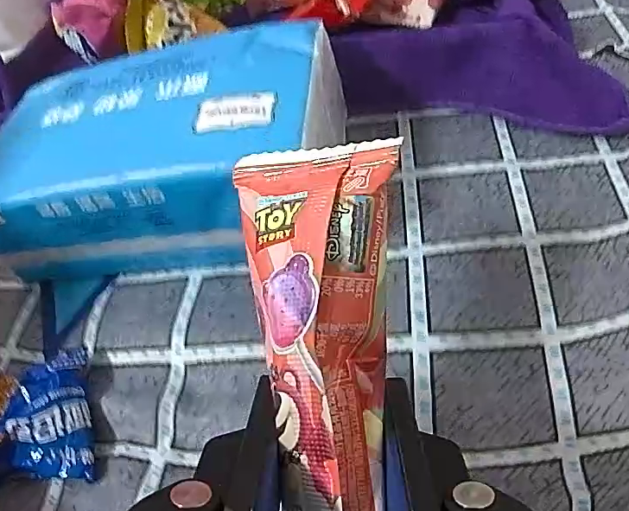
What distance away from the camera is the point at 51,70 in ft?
1.113

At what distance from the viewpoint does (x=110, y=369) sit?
188 mm

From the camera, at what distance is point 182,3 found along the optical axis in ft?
0.828

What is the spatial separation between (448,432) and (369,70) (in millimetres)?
156

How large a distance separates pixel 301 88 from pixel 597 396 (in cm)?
13.5

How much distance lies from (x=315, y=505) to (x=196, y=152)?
0.375ft

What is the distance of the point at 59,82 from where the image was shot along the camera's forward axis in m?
0.218

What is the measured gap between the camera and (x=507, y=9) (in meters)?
0.215

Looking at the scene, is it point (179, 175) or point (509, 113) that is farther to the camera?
point (509, 113)

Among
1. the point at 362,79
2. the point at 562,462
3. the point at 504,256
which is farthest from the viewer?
the point at 362,79

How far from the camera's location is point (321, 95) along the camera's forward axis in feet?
0.608

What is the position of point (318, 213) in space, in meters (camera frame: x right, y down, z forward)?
(0.001, -0.008, 0.099)

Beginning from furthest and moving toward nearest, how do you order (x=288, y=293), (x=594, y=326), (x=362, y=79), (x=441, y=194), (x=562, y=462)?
(x=362, y=79) → (x=441, y=194) → (x=594, y=326) → (x=562, y=462) → (x=288, y=293)

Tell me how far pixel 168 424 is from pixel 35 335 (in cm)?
8.5

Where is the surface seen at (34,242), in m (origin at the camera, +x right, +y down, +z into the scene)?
(-0.116, -0.005, 0.198)

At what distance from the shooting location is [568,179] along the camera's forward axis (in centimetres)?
19.3

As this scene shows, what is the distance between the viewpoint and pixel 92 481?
158 mm

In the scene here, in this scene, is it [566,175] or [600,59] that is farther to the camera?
[600,59]

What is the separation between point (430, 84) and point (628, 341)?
0.456 ft

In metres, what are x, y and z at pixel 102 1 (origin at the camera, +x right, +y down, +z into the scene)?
(-0.128, -0.152, 0.275)

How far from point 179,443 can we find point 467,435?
3.59 inches

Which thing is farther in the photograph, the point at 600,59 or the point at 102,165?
the point at 600,59

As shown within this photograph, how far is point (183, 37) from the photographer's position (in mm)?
252
